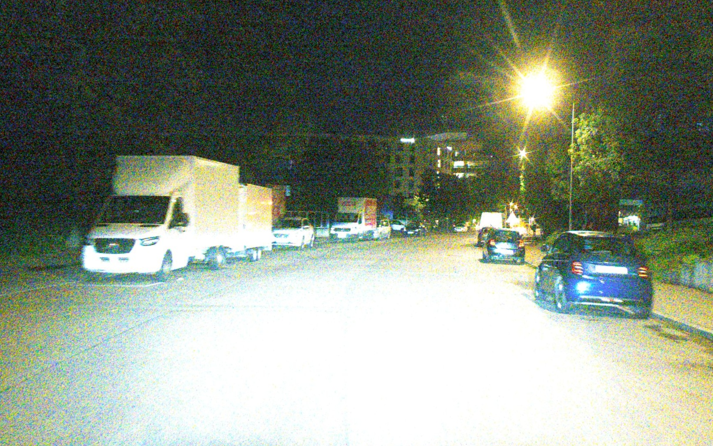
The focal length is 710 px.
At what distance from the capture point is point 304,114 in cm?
3847

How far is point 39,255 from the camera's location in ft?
76.6

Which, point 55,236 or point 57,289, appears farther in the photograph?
point 55,236

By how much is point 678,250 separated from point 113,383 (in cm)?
2254

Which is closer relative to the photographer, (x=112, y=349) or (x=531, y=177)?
(x=112, y=349)

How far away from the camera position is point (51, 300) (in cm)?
1371

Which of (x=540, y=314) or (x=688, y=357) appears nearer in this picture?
(x=688, y=357)

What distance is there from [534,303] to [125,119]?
17169mm

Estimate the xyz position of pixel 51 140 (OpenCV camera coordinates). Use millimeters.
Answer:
(-10590, -2734, 24631)

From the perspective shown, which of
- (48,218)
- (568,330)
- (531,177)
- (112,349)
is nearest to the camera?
(112,349)

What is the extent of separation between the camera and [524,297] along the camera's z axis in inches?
624

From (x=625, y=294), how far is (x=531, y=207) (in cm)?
4767

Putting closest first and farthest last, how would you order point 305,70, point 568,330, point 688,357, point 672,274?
point 688,357 < point 568,330 < point 672,274 < point 305,70

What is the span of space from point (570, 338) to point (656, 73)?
1831 centimetres

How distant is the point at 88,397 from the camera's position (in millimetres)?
6237

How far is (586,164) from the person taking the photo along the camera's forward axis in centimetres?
3555

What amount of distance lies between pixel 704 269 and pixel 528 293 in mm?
4541

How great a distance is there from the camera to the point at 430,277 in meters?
21.0

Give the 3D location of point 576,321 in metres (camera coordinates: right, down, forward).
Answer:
(3.82, 1.62, 12.20)

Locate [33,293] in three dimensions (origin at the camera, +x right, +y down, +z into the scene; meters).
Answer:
(-6.82, 1.41, 15.00)

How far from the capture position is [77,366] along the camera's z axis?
24.7 ft

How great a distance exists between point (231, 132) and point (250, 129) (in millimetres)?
2478

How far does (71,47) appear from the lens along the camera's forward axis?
2066 centimetres
